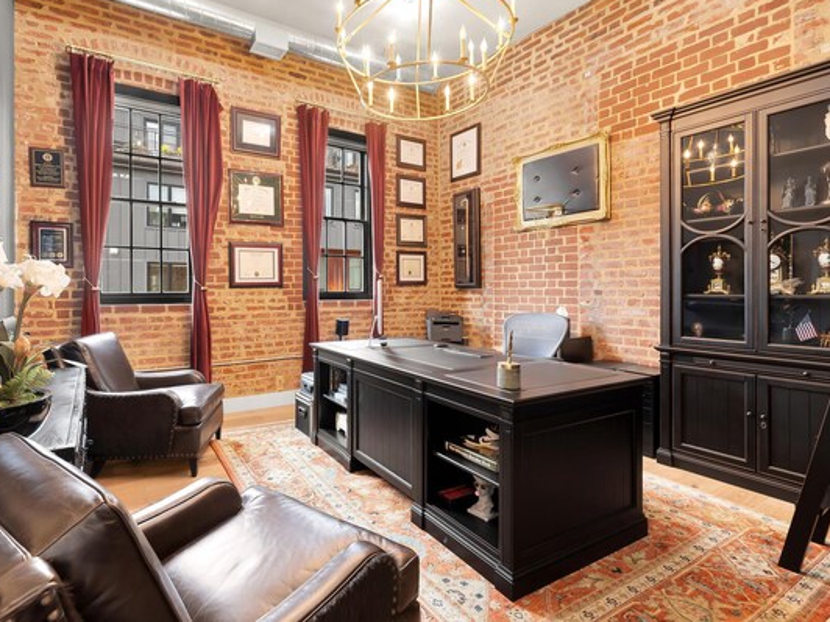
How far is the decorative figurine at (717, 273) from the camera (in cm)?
304.3
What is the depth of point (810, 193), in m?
2.656
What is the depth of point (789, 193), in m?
2.730
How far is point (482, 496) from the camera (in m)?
2.213
